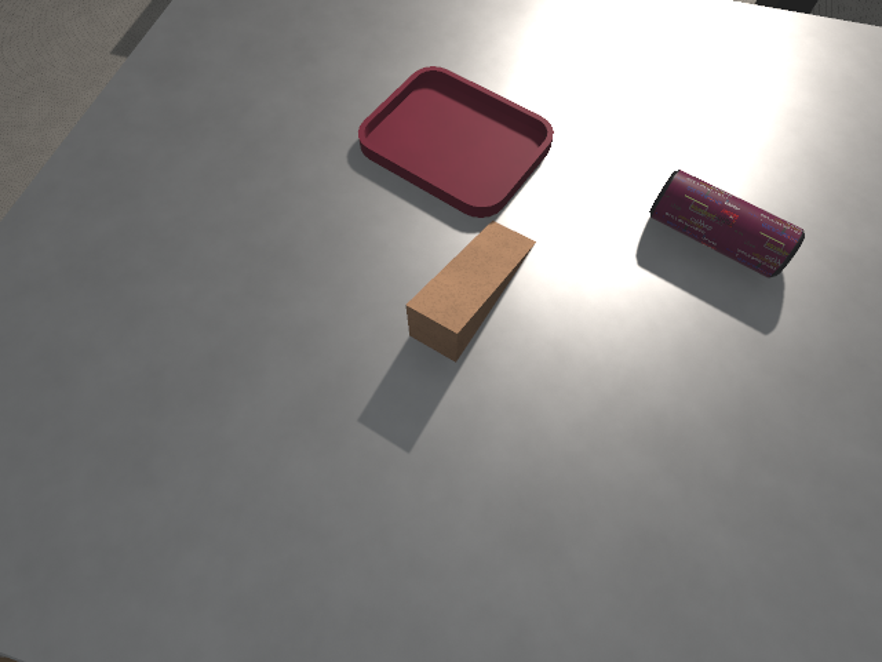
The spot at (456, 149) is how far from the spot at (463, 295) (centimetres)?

22

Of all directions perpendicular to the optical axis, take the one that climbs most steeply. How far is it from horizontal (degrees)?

26

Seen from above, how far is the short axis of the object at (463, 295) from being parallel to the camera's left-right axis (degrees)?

33

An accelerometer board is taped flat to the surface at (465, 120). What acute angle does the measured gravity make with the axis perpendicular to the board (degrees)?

0

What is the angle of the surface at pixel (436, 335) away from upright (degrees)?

0

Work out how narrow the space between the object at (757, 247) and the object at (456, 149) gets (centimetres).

13

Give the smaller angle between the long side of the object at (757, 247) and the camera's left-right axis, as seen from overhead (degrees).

35

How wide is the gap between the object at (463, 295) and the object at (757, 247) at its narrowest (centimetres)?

12

